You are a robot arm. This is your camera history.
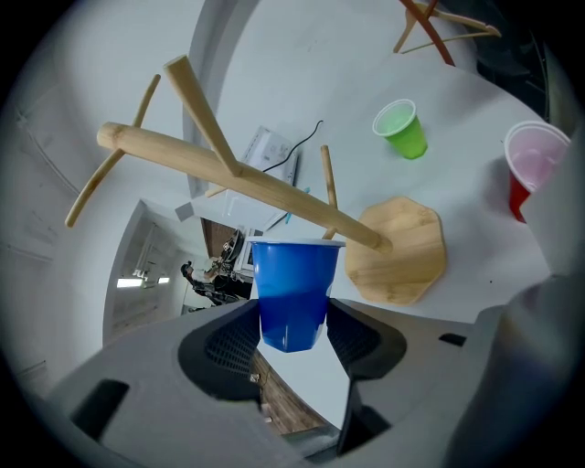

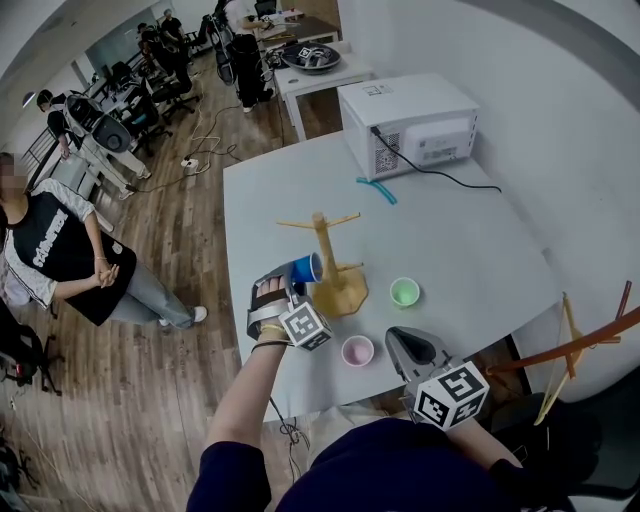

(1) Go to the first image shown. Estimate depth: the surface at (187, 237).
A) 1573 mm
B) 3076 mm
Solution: B
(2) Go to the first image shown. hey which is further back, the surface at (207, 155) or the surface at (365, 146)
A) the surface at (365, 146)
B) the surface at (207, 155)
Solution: A
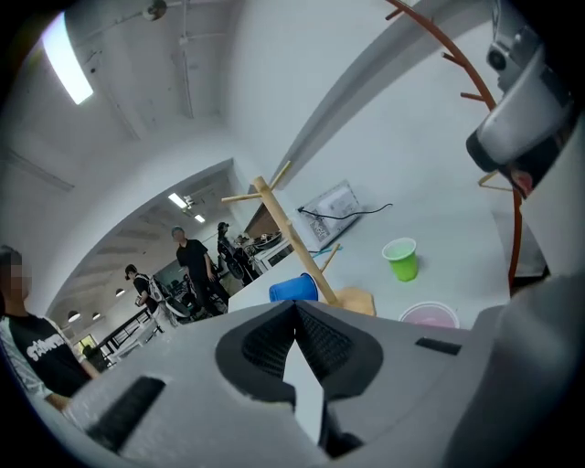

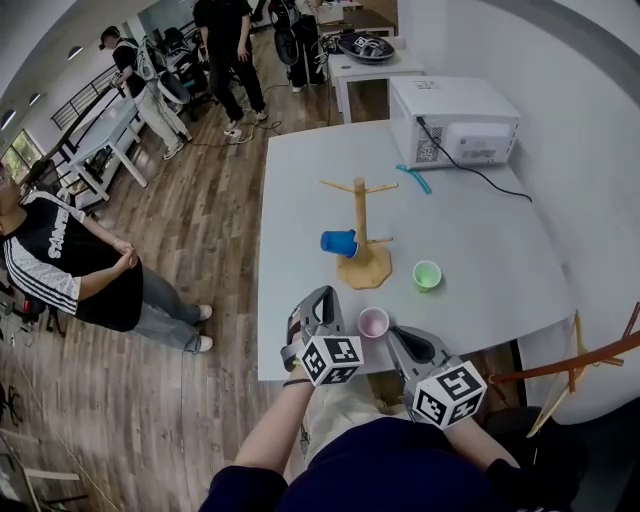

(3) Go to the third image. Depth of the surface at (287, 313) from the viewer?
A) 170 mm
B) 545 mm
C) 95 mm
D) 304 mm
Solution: C
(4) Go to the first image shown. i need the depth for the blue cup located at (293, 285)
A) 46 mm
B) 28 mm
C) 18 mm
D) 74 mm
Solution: D
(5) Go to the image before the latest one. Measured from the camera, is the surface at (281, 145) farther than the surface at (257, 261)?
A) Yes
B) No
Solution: B
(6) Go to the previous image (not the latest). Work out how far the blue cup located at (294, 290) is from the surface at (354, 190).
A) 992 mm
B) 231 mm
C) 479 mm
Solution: A
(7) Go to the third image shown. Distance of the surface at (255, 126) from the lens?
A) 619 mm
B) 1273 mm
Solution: B
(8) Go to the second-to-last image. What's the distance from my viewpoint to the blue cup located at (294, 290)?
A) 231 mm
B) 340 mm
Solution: A
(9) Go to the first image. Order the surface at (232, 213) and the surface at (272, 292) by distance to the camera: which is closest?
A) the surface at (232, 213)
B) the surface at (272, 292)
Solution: B
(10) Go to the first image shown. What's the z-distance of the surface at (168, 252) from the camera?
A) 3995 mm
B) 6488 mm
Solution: A
